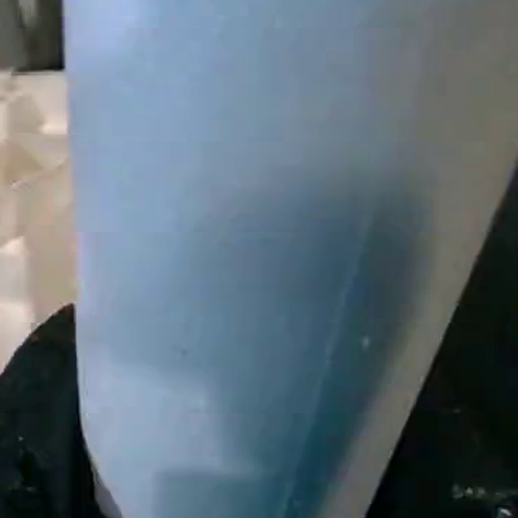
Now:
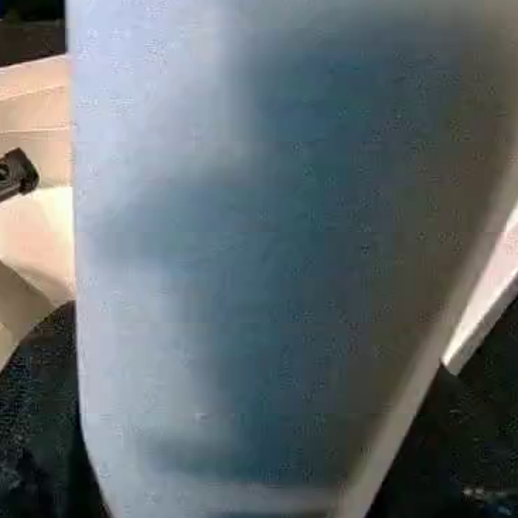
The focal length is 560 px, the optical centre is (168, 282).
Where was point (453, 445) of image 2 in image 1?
on the gripper
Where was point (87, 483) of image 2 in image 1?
on the gripper
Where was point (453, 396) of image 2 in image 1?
on the gripper
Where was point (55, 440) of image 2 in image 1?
on the gripper
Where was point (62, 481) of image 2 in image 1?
on the gripper
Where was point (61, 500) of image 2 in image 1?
on the gripper
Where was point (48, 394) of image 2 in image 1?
on the gripper
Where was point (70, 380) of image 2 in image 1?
on the gripper
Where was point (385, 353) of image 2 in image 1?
on the gripper
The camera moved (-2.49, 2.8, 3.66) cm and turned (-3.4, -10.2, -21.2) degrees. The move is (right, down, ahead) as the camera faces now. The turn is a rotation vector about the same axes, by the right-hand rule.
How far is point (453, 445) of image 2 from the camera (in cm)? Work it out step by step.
Match in image 1: it moves with the camera, so can't triangulate
Depth: about 6.5 cm
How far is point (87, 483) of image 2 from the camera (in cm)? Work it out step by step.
Match in image 1: it moves with the camera, so can't triangulate
Depth: about 7.3 cm
